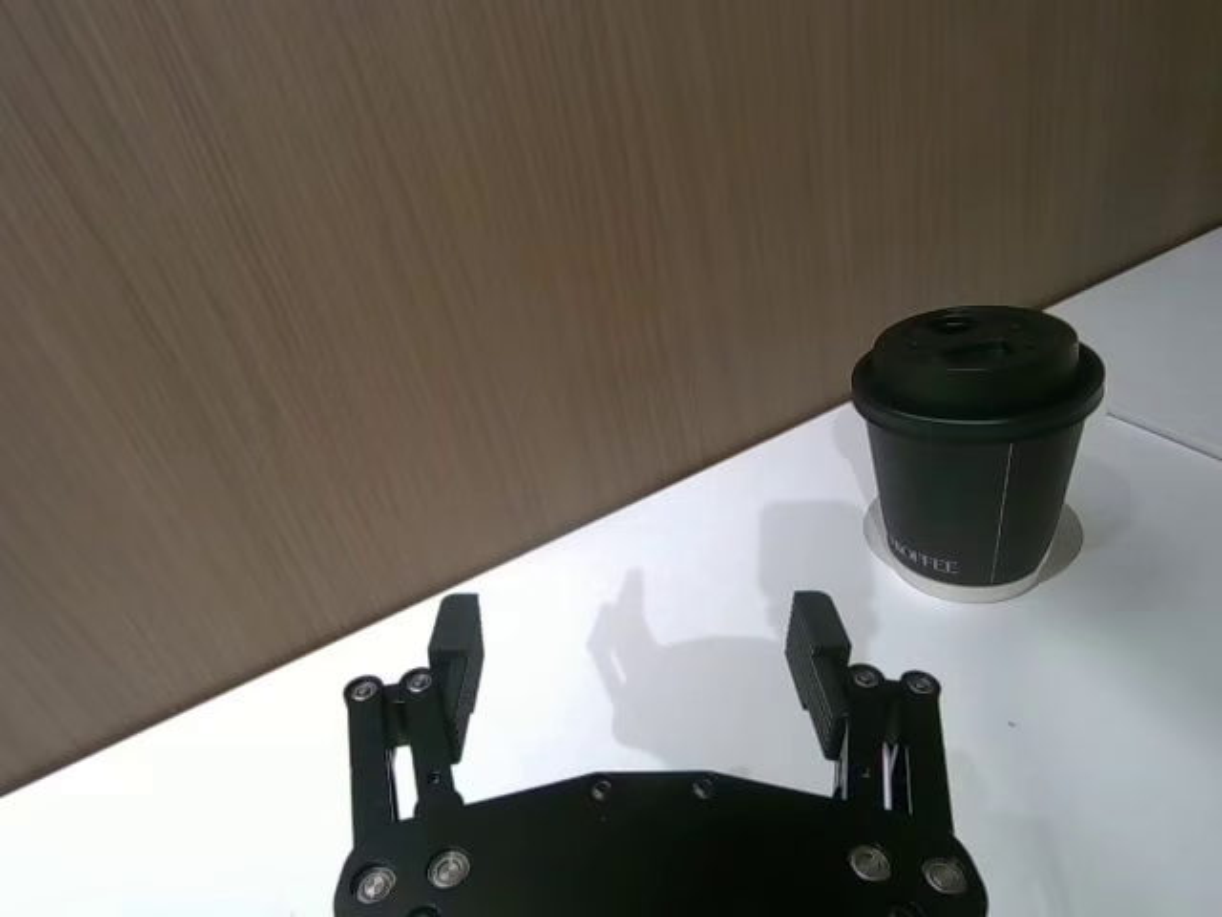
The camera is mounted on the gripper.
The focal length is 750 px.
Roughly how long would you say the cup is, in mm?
116 mm.

